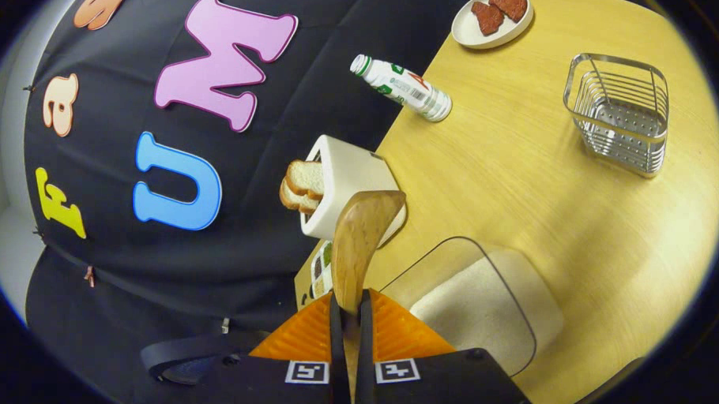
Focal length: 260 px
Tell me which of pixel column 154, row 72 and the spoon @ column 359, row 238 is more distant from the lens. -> Pixel column 154, row 72.
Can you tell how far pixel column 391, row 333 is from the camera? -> Approx. 96mm.
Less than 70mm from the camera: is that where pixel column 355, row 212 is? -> No.
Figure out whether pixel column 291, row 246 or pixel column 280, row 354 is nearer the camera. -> Pixel column 280, row 354.
